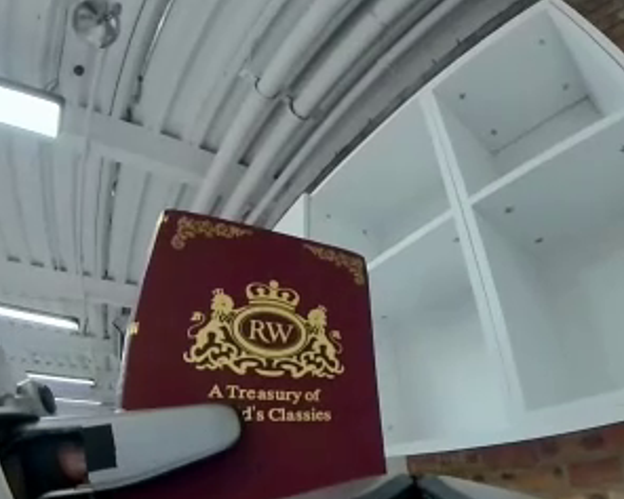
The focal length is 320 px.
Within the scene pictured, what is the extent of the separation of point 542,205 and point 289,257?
1.276ft

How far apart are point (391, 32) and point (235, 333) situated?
4.218 feet

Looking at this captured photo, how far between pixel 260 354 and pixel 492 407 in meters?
0.537

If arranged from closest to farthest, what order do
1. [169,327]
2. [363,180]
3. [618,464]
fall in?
[169,327] → [618,464] → [363,180]

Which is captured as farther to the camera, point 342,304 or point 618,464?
point 618,464

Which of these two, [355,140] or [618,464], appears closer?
[618,464]

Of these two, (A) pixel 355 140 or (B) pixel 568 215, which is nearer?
(B) pixel 568 215

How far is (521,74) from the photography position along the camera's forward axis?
51.2 centimetres

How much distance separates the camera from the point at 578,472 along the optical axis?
0.338m

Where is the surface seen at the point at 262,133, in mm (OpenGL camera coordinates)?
(-290, 643, -1871)

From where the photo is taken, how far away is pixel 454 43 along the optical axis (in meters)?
1.092

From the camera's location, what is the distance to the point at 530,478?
0.410m

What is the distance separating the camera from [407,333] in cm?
75.0

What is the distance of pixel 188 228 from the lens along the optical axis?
231 millimetres

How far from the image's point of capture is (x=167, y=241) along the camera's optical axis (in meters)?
0.222

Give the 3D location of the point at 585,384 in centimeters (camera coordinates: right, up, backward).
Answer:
(43.8, -21.0, -35.9)

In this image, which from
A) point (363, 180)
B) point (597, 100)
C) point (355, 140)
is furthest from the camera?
point (355, 140)

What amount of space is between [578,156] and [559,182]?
0.049 meters

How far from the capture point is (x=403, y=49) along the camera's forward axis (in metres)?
1.114

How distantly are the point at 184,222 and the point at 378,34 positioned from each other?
3.822 ft

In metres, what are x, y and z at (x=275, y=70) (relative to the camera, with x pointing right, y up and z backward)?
(-0.163, 0.662, -1.208)

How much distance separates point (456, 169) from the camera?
0.459m

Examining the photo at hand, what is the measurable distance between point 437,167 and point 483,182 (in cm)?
25.2
